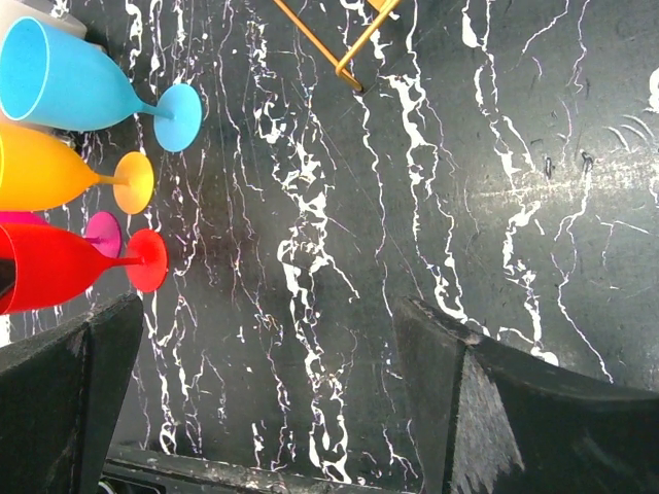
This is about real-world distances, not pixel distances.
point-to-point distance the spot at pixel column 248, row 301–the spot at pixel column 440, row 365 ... 34 centimeters
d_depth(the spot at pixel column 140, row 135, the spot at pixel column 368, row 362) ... 14 centimeters
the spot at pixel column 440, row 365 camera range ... 11 centimeters
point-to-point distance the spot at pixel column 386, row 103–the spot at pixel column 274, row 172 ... 12 centimeters
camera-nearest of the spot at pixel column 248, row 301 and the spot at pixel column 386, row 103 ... The spot at pixel column 386, row 103
